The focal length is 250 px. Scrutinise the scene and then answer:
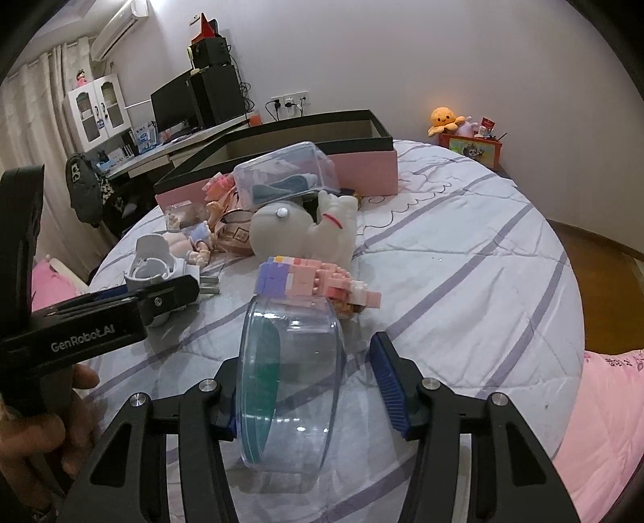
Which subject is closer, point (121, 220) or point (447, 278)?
point (447, 278)

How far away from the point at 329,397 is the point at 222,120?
4.971 ft

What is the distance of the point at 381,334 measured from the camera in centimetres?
11.0

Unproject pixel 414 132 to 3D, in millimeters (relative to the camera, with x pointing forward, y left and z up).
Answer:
(1156, -549, 813)

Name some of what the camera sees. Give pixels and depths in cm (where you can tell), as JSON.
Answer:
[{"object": "white round toy", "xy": [298, 233], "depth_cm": 14.2}, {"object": "clear lidded box", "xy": [286, 177]}, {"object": "teal lid", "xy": [288, 378], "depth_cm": 7.5}]

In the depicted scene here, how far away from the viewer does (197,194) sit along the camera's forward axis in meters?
0.248

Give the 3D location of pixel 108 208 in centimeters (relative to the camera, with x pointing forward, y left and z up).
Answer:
(129.8, 154.3, 49.9)

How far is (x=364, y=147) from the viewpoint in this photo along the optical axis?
204 millimetres

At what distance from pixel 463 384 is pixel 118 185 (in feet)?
7.361

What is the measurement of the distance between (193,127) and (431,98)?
1508 millimetres

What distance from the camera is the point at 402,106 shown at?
3.520ft

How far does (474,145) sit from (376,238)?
3.903 feet

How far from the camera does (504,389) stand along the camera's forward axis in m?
0.085

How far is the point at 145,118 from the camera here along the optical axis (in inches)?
59.94

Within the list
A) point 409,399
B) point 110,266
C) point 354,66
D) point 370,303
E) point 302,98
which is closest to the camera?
point 409,399

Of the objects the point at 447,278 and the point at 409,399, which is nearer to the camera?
the point at 409,399

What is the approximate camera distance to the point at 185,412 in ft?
0.195

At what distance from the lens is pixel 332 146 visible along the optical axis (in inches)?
8.12
